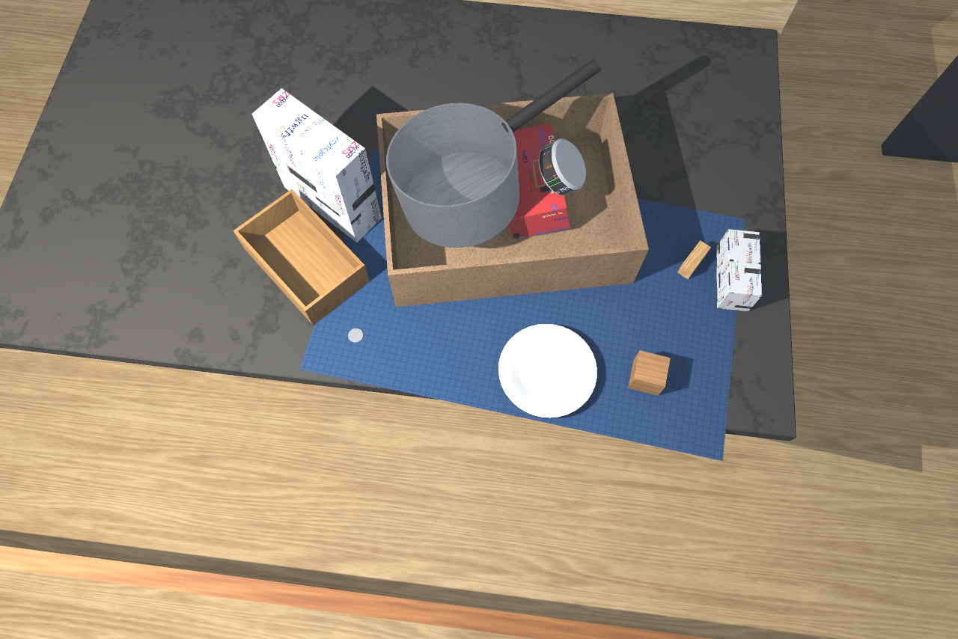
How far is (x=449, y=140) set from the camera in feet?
3.967

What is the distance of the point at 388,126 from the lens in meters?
1.224

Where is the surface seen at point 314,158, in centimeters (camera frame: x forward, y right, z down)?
(106.9, -24.3, -23.9)

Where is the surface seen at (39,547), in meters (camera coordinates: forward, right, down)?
(1.666, -1.014, 0.526)

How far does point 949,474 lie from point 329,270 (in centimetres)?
154.5

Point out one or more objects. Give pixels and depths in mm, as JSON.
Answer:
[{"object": "plate", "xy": [547, 370], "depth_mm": 1154}, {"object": "bin", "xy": [302, 256], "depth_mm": 1232}]

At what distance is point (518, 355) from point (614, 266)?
208mm

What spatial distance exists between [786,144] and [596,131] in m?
1.067

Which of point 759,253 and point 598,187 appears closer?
point 759,253

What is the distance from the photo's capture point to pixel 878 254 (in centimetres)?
196.4

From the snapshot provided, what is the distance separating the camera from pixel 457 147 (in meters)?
1.225

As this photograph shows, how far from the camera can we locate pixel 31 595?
5.335ft

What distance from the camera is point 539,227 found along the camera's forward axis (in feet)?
3.983

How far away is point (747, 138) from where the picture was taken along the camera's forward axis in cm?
133.2

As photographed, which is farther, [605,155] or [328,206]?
[605,155]

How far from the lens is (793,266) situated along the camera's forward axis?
1.950 m

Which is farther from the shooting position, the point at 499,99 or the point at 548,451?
the point at 548,451

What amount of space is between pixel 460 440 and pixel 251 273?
741 millimetres
